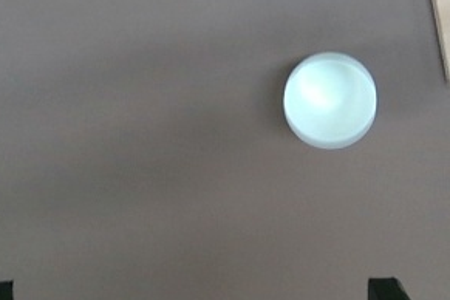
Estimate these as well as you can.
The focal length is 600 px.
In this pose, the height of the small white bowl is 2.9 inches.
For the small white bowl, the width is 3.1 inches.
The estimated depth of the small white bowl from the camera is 20.9 inches.
